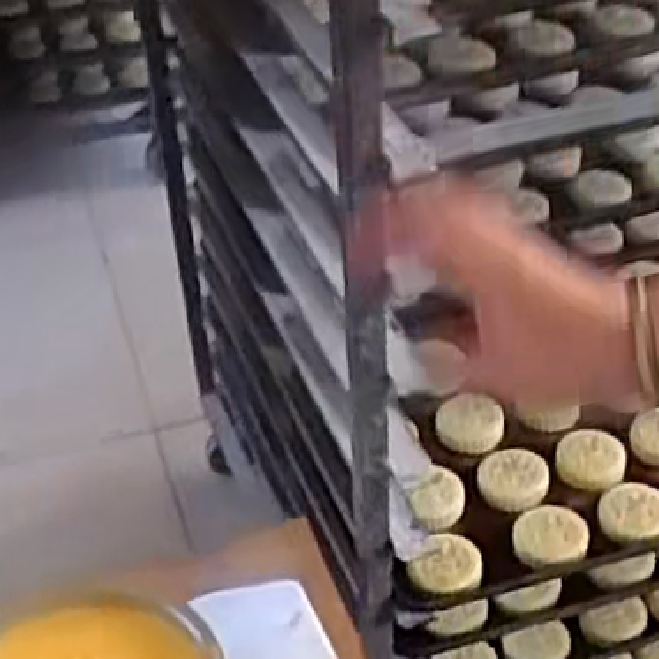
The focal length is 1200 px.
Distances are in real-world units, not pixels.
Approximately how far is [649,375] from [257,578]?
586mm

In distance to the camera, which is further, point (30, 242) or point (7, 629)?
point (30, 242)

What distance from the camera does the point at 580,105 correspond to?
141.8 centimetres

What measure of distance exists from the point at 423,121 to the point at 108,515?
859mm

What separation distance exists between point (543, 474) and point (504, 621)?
0.15 meters

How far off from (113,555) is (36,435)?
22.7 centimetres

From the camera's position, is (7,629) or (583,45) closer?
(7,629)

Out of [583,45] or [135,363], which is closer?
[583,45]

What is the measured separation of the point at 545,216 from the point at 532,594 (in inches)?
19.36

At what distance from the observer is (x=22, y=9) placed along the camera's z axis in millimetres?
2476

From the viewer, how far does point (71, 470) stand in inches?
75.85

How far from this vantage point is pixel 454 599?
1.11 m

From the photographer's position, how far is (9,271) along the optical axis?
7.461 feet

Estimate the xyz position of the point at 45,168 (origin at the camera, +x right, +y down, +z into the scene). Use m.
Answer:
(-0.594, -0.330, 2.614)

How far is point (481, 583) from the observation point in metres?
1.12

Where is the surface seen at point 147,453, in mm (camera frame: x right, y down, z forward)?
(-295, 204, 1965)

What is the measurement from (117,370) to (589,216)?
113.5cm

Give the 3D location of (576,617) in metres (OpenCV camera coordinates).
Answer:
(0.264, 0.307, 1.249)

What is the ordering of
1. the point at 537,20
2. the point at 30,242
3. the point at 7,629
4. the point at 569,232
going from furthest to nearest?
the point at 30,242, the point at 569,232, the point at 537,20, the point at 7,629

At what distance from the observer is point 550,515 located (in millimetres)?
1194

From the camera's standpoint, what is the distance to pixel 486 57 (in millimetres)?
1307

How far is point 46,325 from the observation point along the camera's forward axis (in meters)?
2.28

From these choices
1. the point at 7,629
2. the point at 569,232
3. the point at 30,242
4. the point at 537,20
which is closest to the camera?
the point at 7,629
